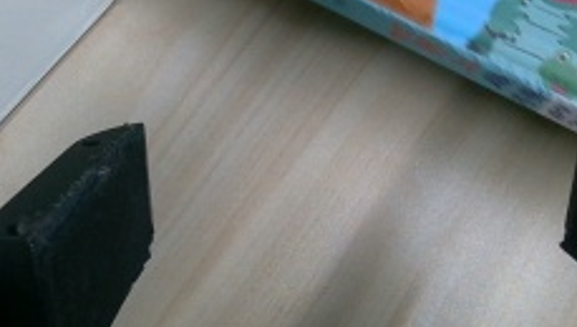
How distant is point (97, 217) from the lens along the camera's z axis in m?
0.07

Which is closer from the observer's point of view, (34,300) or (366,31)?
(34,300)

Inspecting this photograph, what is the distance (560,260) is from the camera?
0.15m

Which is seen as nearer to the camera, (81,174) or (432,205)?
(81,174)

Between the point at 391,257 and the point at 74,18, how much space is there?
0.11 meters

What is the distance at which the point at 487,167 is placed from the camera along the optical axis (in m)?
0.15

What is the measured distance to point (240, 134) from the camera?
0.15 metres

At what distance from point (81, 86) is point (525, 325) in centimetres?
13.2

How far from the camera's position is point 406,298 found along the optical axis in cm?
14.1

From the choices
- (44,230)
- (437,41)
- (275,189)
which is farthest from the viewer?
(275,189)

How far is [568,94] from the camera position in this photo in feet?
0.39

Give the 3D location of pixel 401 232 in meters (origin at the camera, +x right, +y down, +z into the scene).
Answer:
(0.030, 0.018, 0.145)

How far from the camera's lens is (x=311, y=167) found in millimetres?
147

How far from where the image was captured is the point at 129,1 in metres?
0.15

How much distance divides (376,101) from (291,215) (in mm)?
40

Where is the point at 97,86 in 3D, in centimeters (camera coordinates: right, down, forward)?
(-5.1, -2.1, 14.7)

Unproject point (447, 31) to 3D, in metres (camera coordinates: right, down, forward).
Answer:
(0.037, -0.031, 0.124)

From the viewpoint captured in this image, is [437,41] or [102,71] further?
[102,71]

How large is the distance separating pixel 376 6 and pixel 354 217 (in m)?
0.06

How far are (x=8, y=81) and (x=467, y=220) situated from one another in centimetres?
12.6

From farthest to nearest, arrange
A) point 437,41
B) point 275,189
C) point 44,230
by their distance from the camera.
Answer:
point 275,189
point 437,41
point 44,230

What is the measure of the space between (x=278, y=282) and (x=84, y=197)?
7.7 centimetres

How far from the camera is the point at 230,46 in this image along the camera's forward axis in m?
0.15
